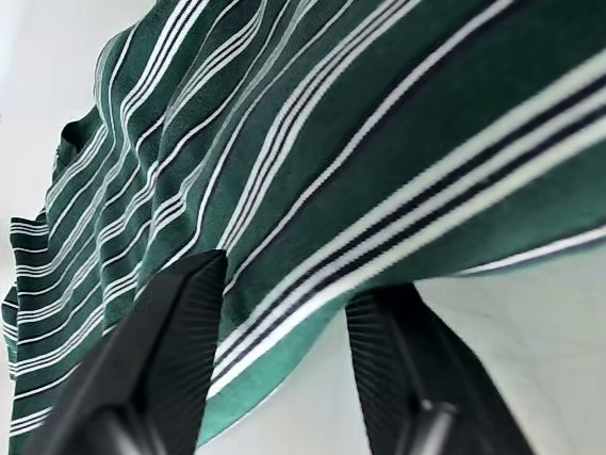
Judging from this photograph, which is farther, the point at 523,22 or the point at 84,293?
the point at 84,293

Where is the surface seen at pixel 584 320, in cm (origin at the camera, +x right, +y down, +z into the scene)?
(6.7, 2.2, 7.8)

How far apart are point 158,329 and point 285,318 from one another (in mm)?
38

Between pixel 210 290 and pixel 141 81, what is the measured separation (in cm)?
15.2

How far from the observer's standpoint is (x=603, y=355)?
7.6 cm

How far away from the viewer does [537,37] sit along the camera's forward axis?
0.080 metres

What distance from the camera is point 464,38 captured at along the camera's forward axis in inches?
3.30

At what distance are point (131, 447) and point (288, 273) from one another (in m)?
0.050

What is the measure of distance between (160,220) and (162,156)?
3.2cm

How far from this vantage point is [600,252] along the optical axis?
3.00 inches

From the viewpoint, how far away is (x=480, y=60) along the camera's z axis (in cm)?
8.2

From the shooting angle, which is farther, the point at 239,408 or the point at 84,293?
the point at 84,293

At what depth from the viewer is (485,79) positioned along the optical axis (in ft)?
0.266

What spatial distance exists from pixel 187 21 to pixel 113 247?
12.9cm

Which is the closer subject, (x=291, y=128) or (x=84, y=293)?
(x=291, y=128)

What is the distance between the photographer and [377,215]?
0.248 feet

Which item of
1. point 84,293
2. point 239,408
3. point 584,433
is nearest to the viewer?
point 584,433

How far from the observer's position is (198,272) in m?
0.074

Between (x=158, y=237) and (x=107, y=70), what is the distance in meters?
0.108

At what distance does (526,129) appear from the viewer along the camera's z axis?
0.077 meters

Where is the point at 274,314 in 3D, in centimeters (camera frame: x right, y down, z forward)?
(-0.8, 2.5, 9.0)

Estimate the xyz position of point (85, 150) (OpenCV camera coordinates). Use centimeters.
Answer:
(-16.8, -5.9, 24.8)

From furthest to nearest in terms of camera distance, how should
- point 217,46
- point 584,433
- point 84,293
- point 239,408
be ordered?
1. point 84,293
2. point 217,46
3. point 239,408
4. point 584,433
